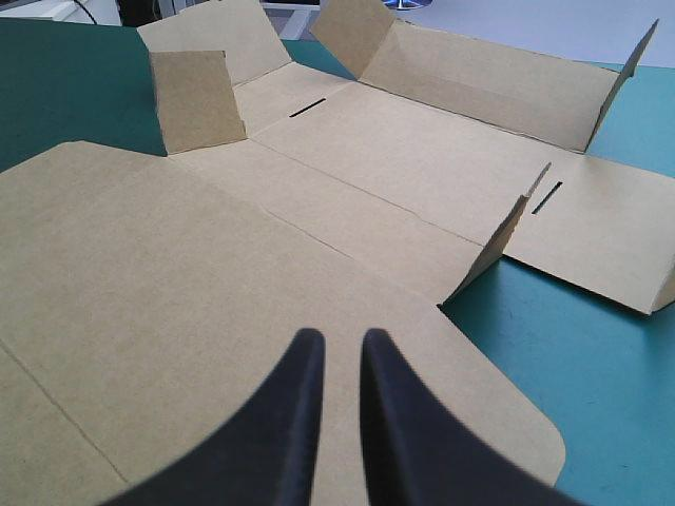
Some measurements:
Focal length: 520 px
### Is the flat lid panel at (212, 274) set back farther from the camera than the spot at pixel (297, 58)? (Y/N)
N.

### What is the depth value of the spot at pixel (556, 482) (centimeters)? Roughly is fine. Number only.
26

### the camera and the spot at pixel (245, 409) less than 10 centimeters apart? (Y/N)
Y.

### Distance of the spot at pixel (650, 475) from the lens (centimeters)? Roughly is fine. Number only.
27

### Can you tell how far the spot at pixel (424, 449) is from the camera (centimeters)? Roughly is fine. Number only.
7

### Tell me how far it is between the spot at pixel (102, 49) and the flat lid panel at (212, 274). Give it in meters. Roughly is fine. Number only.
0.49

